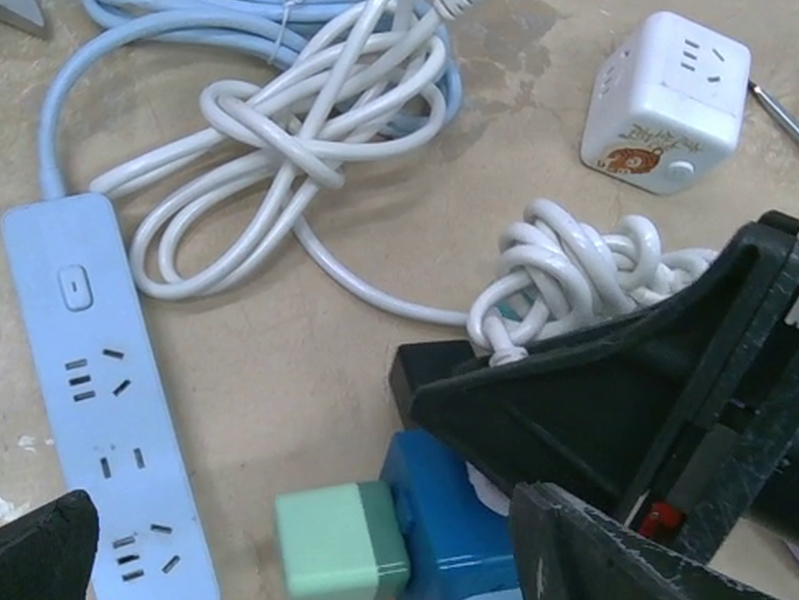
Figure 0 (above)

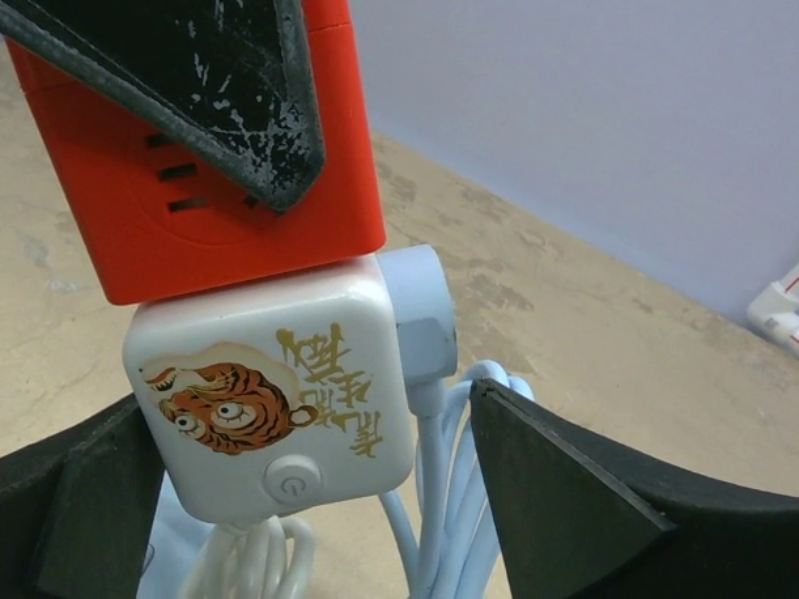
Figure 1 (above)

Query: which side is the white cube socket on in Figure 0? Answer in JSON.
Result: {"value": "right"}
